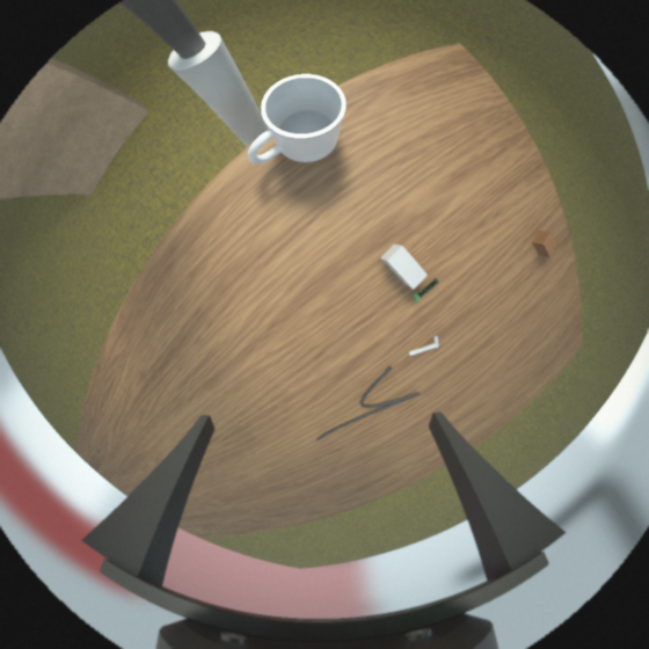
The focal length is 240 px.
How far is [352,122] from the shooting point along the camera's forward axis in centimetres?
22.6

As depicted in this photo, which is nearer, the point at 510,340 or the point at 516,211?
the point at 516,211

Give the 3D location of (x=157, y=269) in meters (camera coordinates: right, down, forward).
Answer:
(-0.252, -0.083, 0.289)

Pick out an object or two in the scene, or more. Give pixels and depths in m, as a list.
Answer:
- mug (300, 115): 0.218 m
- bolt (425, 290): 0.306 m
- block (403, 265): 0.271 m
- hex key (425, 348): 0.346 m

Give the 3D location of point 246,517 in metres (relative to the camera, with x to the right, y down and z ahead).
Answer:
(-0.266, 0.656, 0.589)

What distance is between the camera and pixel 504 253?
0.294 m

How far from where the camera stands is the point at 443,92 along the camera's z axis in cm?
19.7

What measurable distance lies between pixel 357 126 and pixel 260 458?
61.2cm

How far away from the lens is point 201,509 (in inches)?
23.03

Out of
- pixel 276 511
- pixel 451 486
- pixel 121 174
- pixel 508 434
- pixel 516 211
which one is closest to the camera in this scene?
pixel 516 211

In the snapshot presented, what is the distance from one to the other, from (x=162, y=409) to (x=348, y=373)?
38.7cm

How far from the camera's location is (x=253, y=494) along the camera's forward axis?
51.3cm

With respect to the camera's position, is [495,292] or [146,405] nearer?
[495,292]

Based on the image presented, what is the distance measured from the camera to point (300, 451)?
0.434 metres

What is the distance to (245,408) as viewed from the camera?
387 mm

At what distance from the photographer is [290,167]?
0.820 feet

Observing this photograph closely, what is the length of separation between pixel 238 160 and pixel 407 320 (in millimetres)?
324

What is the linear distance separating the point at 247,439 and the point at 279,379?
17.5cm
